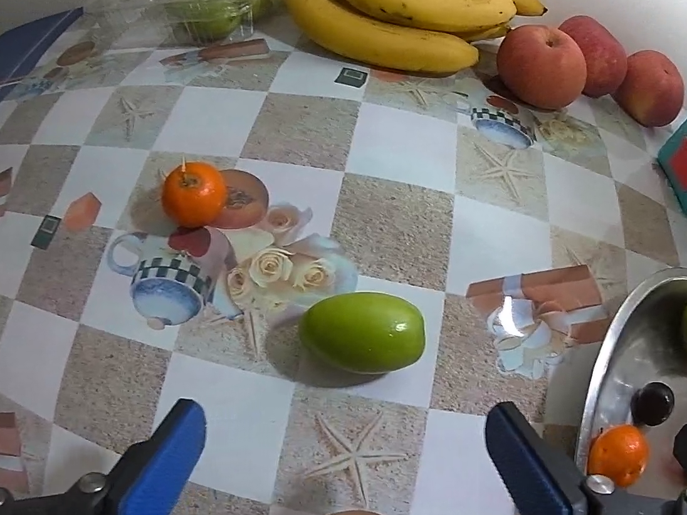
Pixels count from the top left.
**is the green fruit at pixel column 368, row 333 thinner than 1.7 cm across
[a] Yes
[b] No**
[b]

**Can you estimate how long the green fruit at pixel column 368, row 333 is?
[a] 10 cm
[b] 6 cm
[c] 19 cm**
[b]

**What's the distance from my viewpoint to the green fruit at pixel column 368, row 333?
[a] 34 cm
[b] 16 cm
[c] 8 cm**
[b]

